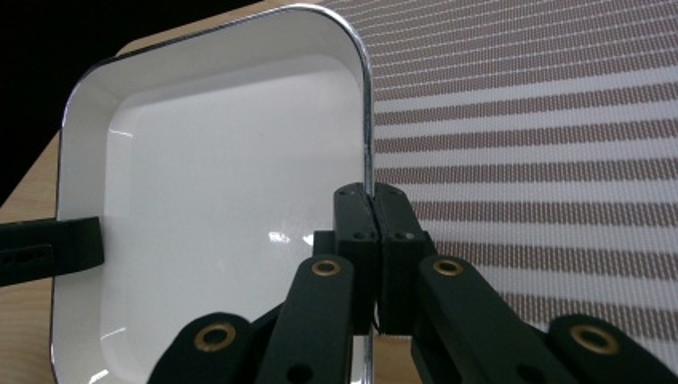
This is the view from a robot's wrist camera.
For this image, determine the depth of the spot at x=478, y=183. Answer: roughly 0.183 m
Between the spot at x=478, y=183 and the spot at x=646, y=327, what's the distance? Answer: roughly 0.087 m
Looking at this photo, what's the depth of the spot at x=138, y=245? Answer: roughly 0.172 m
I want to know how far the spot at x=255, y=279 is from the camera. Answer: roughly 0.138 m
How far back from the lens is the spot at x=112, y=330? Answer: roughly 0.167 m
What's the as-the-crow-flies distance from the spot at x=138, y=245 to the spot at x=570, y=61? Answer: roughly 0.257 m
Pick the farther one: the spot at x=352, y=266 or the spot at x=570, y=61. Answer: the spot at x=570, y=61
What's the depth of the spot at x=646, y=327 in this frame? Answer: roughly 0.128 m
